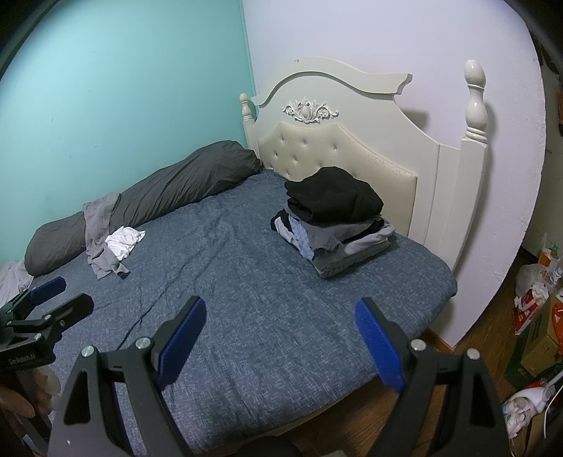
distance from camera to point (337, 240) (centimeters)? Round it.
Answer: It's about 49 centimeters away.
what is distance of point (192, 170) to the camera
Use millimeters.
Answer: Close to 1143 millimeters.
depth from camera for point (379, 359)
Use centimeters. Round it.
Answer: Depth: 9 centimeters.
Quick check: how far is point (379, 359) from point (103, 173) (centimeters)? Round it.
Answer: About 162 centimeters, straight-line.
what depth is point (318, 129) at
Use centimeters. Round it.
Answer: It's about 79 centimeters away.
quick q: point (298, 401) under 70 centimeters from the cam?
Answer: Yep.
